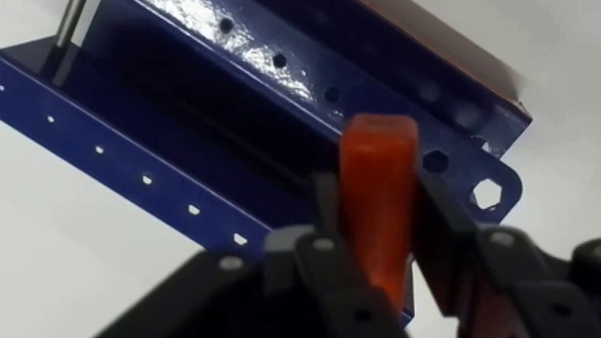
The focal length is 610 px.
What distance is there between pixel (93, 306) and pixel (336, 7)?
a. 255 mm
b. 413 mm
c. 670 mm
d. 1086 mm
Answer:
a.
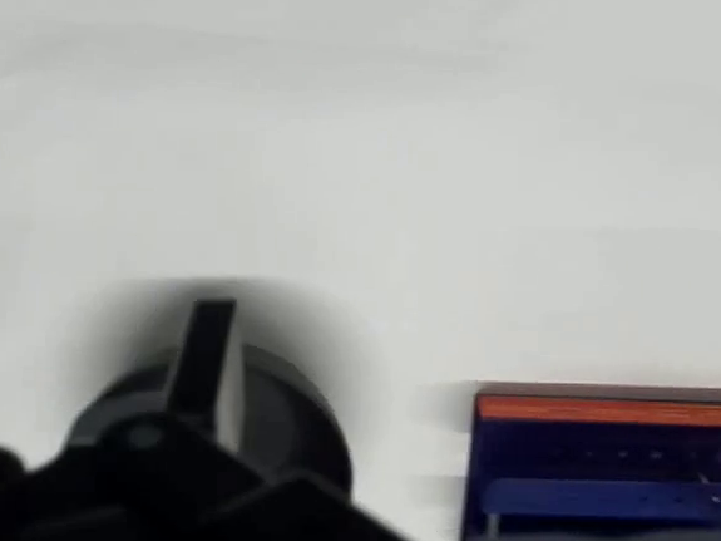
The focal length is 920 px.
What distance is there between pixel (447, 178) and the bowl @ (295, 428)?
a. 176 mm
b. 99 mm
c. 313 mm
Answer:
a.
